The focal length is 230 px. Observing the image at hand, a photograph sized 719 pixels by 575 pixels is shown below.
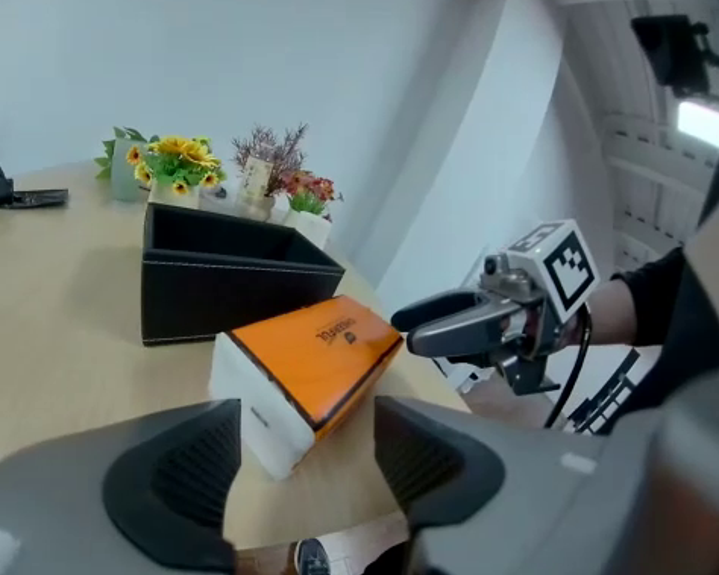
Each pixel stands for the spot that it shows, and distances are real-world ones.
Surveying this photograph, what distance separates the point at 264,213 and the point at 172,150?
316 millimetres

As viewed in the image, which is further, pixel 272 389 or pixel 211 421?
pixel 272 389

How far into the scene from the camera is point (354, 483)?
0.153m

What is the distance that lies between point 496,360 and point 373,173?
39.99 inches

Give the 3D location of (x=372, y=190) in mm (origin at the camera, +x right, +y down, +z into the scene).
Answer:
(72, -468, 1076)

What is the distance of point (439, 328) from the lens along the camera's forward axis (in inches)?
7.72

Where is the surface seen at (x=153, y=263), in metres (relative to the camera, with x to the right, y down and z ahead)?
(-0.139, -0.018, 0.118)

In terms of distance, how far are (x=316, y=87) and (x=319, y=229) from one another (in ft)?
2.349

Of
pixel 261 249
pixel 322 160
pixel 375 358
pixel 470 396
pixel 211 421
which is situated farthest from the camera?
pixel 470 396

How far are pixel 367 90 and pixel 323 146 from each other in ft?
1.058

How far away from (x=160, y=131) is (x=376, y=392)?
1.091 m

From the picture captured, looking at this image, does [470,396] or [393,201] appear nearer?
[393,201]

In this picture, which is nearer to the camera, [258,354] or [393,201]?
[258,354]

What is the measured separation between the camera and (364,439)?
19.7 cm

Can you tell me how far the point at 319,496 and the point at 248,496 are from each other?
0.052 m

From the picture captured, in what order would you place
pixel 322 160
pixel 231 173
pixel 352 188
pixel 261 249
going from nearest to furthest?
pixel 261 249
pixel 231 173
pixel 322 160
pixel 352 188

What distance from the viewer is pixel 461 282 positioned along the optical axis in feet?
4.129

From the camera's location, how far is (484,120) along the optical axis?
839 mm

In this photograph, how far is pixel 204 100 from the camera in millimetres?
587

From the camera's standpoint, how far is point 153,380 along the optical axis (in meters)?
0.127

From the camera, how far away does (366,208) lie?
1111 mm

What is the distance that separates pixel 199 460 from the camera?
50mm

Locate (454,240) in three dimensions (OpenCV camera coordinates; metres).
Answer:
(0.453, -0.221, 1.079)
